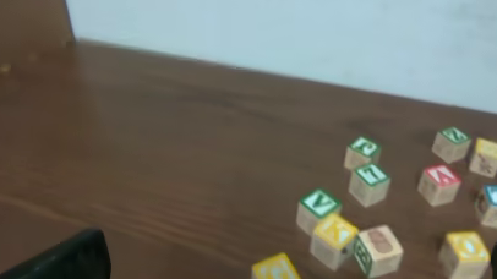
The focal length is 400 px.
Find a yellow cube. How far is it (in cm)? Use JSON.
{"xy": [489, 149], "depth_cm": 47.0}
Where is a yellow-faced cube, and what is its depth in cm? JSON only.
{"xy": [334, 234], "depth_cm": 34.5}
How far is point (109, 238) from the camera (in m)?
0.36
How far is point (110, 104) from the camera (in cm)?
53.9
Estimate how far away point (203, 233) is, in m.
0.37
